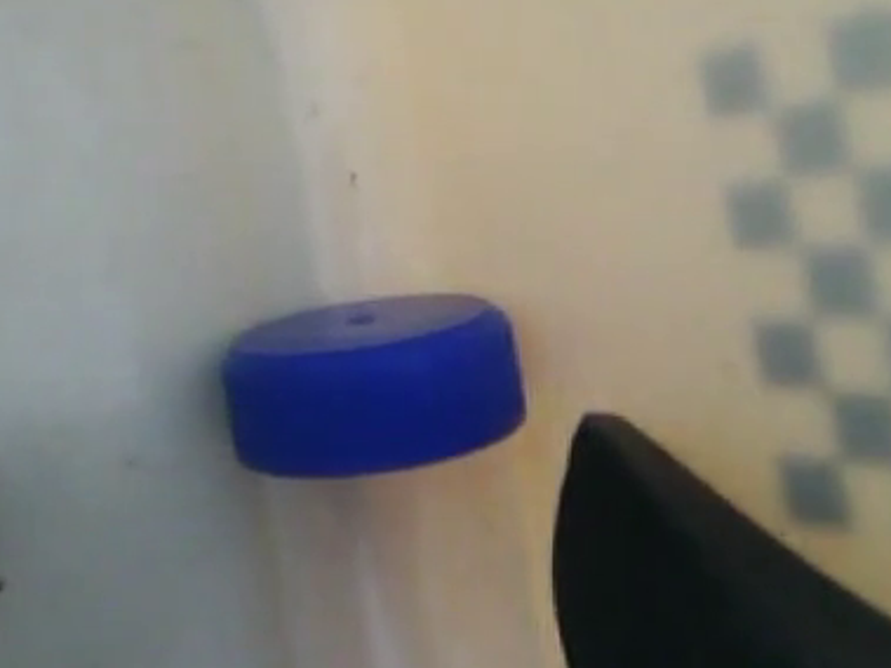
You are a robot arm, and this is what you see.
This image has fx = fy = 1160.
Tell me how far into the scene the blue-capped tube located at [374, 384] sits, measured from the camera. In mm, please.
roughly 115 mm
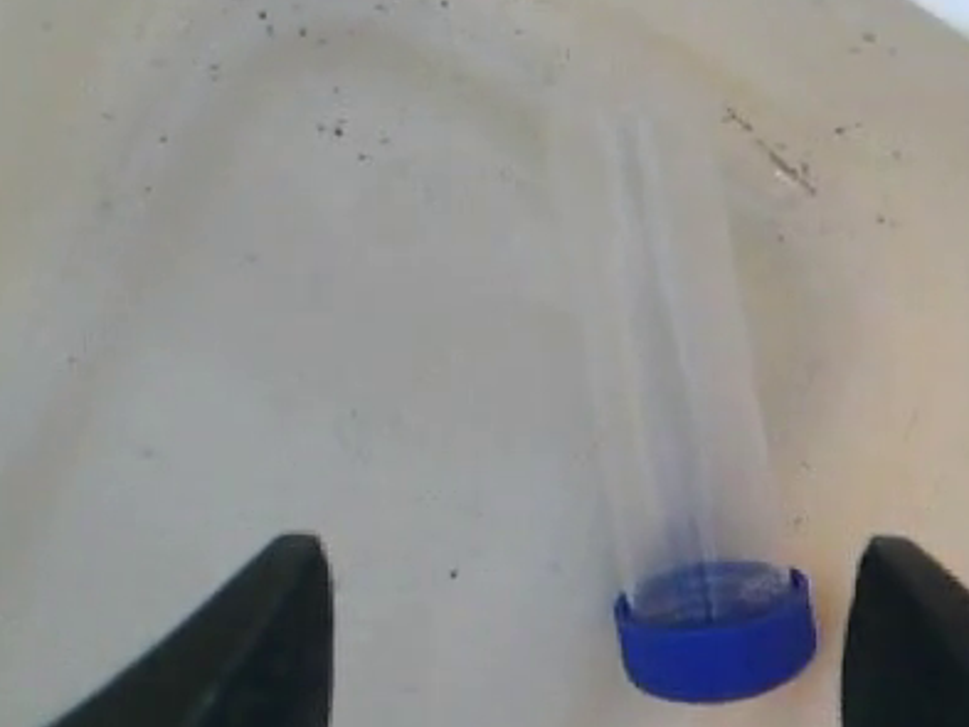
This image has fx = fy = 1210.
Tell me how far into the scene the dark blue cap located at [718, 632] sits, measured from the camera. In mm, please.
roughly 202 mm
